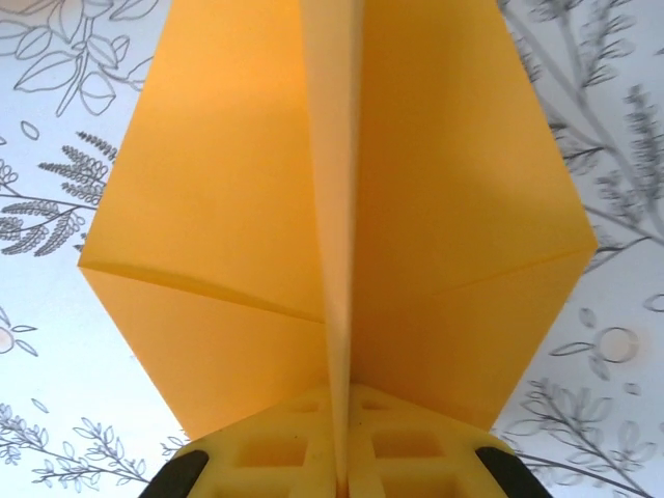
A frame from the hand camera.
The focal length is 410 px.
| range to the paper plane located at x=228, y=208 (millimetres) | 77 |
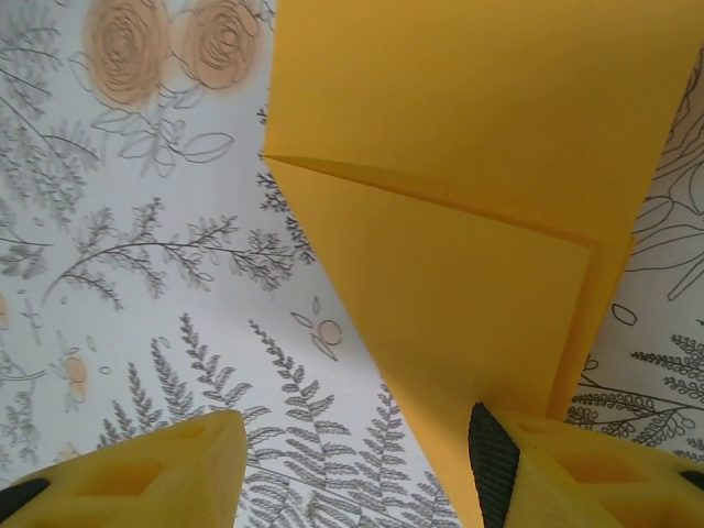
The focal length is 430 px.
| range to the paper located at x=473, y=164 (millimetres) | 93 |
